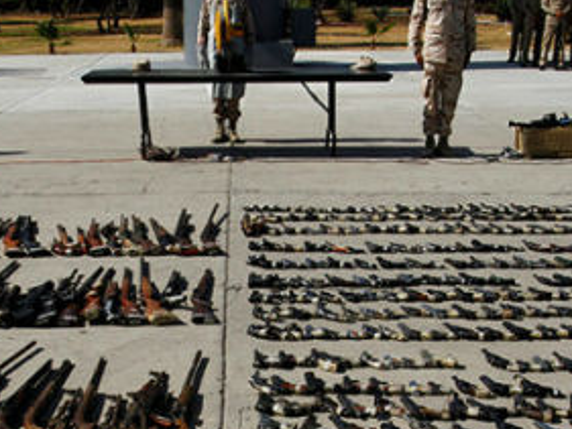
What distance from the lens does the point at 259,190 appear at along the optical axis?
30.4 feet

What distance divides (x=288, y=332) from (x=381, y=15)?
31.2m

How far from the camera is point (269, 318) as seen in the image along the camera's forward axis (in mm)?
5707

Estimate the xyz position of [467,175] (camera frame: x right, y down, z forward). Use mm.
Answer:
(2029, -430, 9923)

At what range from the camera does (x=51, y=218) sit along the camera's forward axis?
26.8ft

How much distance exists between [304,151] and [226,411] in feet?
23.6

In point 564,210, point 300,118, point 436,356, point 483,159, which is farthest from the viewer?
point 300,118

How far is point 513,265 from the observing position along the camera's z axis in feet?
22.3

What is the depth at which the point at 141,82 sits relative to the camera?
10486 millimetres

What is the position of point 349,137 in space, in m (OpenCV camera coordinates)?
(0.90, -1.11, 12.56)

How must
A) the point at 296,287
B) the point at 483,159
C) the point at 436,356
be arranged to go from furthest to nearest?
the point at 483,159
the point at 296,287
the point at 436,356

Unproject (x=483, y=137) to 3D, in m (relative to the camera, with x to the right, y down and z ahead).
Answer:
(2.78, -1.09, 12.50)

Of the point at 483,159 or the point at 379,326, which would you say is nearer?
the point at 379,326

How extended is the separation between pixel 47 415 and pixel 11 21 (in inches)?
1907

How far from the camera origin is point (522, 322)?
581 centimetres

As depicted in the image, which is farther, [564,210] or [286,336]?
[564,210]

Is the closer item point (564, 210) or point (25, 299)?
point (25, 299)

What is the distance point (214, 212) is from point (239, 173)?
6.18 ft

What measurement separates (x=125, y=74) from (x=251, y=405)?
6859 mm

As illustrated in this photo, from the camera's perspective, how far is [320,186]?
31.1ft

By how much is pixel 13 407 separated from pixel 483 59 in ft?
73.8

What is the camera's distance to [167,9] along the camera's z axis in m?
30.7

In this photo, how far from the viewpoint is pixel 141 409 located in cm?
424
